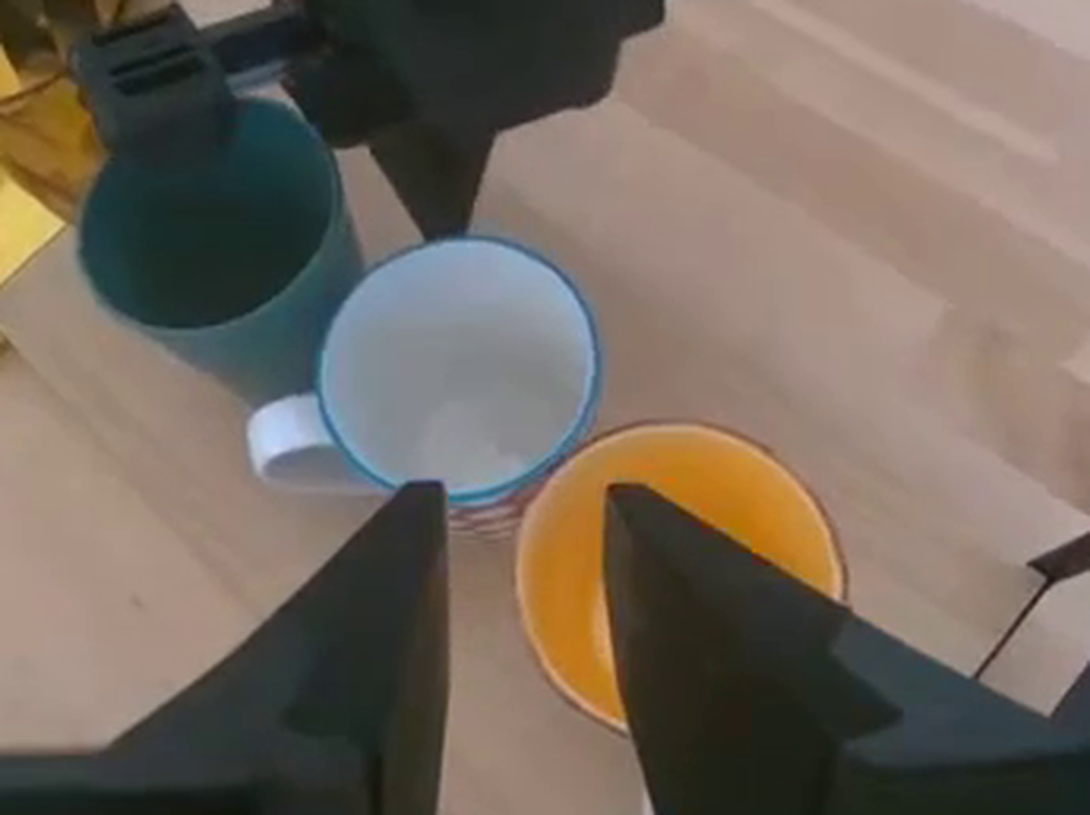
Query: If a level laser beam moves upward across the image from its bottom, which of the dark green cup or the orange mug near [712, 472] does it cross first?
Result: the orange mug
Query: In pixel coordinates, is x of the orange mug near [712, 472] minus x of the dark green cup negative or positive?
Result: positive
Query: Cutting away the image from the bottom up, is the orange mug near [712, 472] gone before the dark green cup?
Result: yes
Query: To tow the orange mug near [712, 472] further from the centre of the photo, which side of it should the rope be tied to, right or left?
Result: right
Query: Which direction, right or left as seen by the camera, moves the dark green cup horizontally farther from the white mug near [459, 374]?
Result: left
